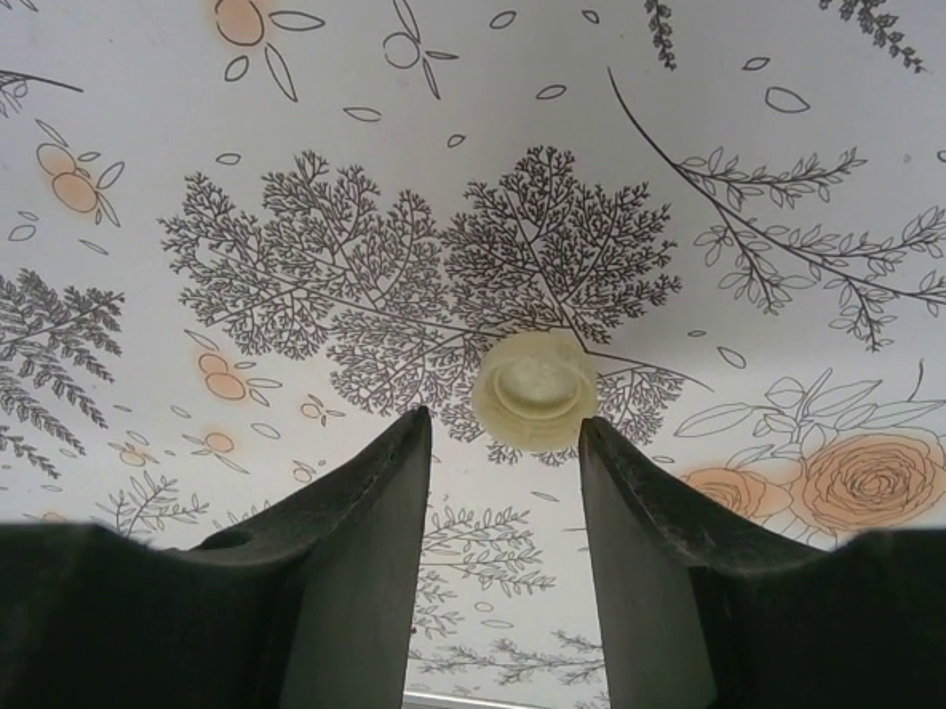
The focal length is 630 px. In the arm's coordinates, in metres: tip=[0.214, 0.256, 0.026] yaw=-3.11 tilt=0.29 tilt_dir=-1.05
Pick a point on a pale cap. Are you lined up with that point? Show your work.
Pale cap: at (534, 390)
Spot straight below the gripper: (509, 403)
Error right in the picture ≈ 0.006 m
Error up in the picture ≈ 0.003 m
Picture right, in the arm's axes = (cos(yaw), sin(yaw)) = (cos(-3.11), sin(-3.11)) = (-1.000, -0.032)
Picture up, in the arm's axes = (-sin(yaw), cos(yaw)) = (0.032, -1.000)
Move = error right · picture right + error up · picture up = 0.006 · (-1.000, -0.032) + 0.003 · (0.032, -1.000) = (-0.006, -0.003) m
Target = tip + move = (0.214, 0.256) + (-0.006, -0.003) = (0.208, 0.253) m
Distance to move = √((-0.006)² + (-0.003)²) = 0.007 m
Lined up (within 0.02 m)? 0.007 < 0.02, so yes
